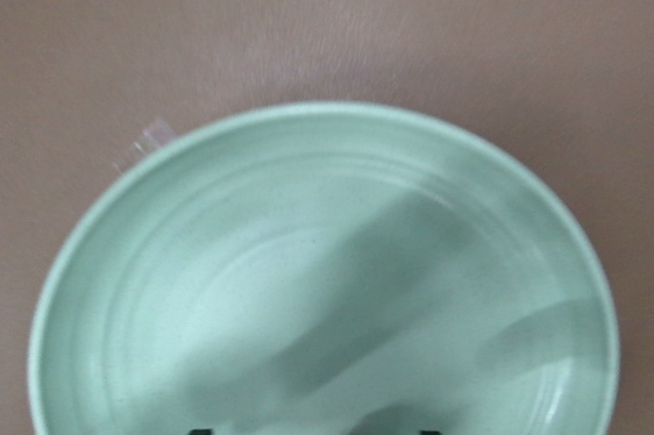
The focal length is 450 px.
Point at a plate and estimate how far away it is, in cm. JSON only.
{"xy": [318, 262], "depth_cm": 15.8}
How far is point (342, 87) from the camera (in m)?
0.15
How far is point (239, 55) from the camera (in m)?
0.14
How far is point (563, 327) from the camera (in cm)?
16.0
